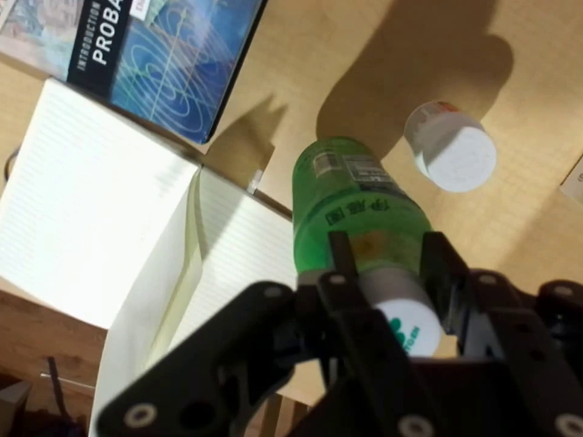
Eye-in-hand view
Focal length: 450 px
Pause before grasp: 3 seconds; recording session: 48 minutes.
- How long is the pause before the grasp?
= The pause before the grasp is 3 seconds.
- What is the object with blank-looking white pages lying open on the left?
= It is an open notebook.
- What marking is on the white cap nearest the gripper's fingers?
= It has a green leaf-like or clover-like symbol with green lettering below it.
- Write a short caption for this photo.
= A black robotic gripper reaches over a green bottle on a wooden table beside an open notebook and a book.
- Tell me which of pixel (37,216) and the bottle at (351,182) is more distant from the lens.
= pixel (37,216)
- Depth of pixel (349,62) from the viewer? [meters] Digits only.
= 0.347
- Is it pixel (241,301) or pixel (395,142) that's closer to the camera?
= pixel (241,301)
- Compared with pixel (401,219), is pixel (214,255) farther from the camera? Yes or no?
= Yes
